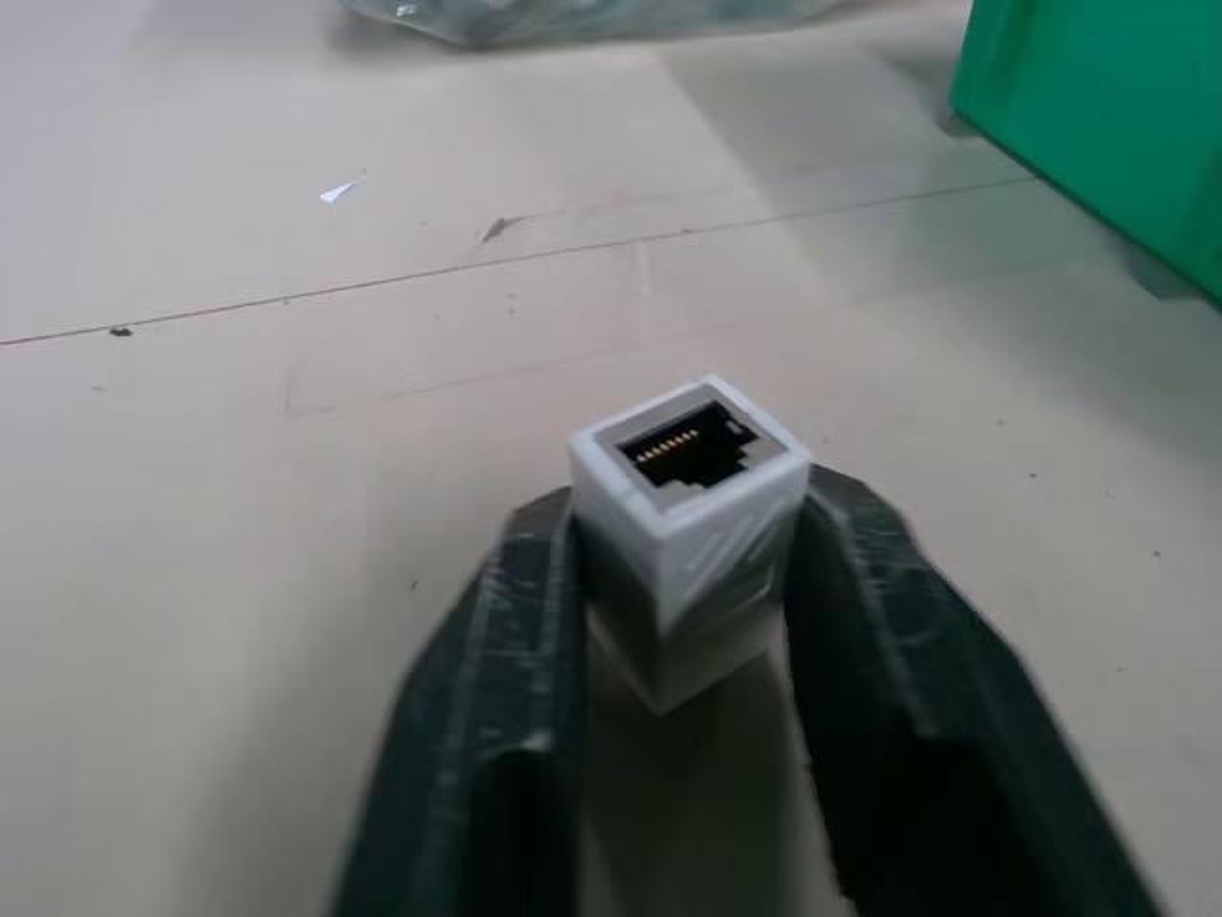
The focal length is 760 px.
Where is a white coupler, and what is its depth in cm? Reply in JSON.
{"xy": [686, 512], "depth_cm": 7.6}
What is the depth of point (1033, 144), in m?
0.193
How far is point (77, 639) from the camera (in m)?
0.102
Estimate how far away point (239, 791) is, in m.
0.088
